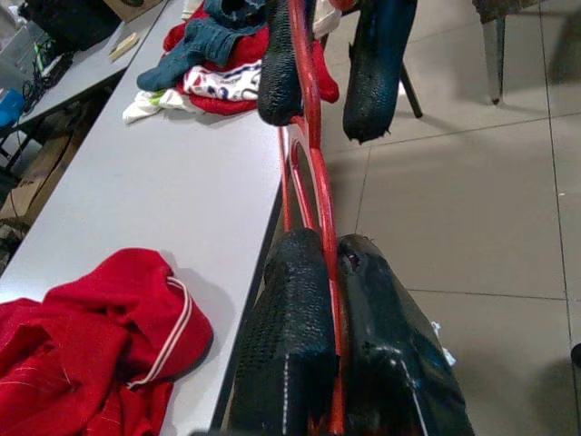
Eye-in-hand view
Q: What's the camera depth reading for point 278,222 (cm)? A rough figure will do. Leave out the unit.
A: 47
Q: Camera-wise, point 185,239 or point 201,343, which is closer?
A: point 201,343
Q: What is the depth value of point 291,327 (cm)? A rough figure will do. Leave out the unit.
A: 6
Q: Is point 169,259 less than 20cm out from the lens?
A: Nope.
